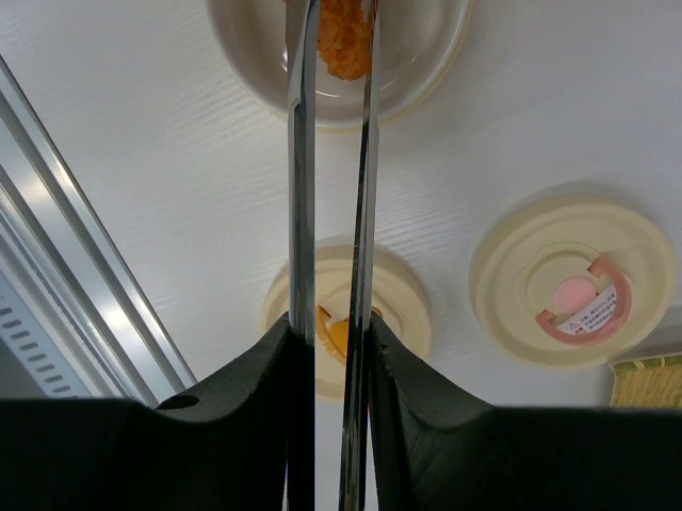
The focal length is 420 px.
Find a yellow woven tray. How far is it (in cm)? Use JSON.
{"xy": [650, 381], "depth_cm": 26.1}
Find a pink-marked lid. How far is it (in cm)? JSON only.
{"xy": [533, 277], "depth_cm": 24.9}
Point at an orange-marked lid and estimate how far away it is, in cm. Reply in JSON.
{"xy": [399, 308], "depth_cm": 26.8}
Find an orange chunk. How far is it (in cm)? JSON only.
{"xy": [344, 37], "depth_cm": 18.6}
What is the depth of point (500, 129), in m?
0.233
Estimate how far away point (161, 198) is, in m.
0.268
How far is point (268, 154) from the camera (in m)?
0.250
